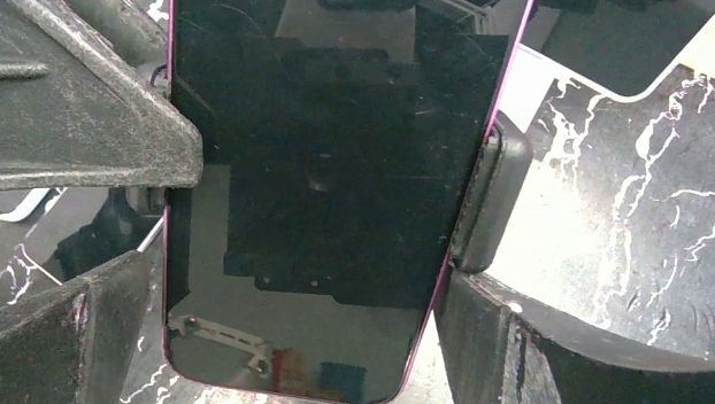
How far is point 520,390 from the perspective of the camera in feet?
0.30

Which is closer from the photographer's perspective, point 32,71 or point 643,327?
point 32,71

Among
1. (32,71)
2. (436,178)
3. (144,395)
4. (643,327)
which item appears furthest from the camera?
(643,327)

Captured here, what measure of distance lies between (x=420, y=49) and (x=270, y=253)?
0.189ft

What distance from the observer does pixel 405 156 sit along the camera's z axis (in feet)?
0.36

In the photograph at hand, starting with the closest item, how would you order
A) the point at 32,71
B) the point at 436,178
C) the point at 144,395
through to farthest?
1. the point at 32,71
2. the point at 436,178
3. the point at 144,395

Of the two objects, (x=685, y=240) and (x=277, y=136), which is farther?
(x=685, y=240)

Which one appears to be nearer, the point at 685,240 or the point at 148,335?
the point at 148,335

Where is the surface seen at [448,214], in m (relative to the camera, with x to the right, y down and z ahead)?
(0.021, 0.003, 0.116)

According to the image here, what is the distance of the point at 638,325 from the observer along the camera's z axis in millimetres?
339

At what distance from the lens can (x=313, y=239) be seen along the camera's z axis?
118 mm

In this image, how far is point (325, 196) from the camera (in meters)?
0.11

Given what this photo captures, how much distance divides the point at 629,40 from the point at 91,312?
12.04 inches

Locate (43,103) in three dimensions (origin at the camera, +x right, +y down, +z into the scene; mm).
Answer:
(-61, -19, 92)

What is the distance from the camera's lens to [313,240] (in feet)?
0.39

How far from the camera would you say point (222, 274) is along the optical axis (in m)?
0.12

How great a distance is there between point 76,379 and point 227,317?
0.128ft

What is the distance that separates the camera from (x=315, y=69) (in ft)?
0.33

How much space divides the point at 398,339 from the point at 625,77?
249 mm

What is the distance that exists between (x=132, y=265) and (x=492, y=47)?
103 millimetres

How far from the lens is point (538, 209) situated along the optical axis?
1.160 ft

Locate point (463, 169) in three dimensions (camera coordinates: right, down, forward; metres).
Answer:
(0.023, -0.007, 0.111)

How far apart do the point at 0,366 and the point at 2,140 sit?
1.80 inches
